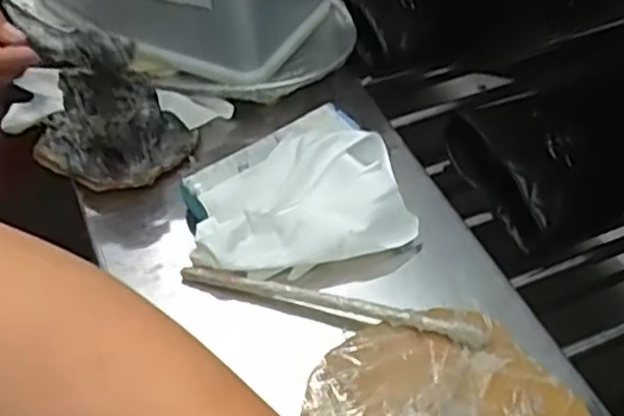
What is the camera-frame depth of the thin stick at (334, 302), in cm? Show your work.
Edge pixels: (184, 269), (488, 338)
Real size across the view: about 19.2 cm
Size in the image = sqrt((488 - 184)^2 + (338 - 269)^2) = 312 px
Focal length: about 720 px
Depth = focal length * real size / size in the image = 720 * 19.2 / 312 = 44.3 cm
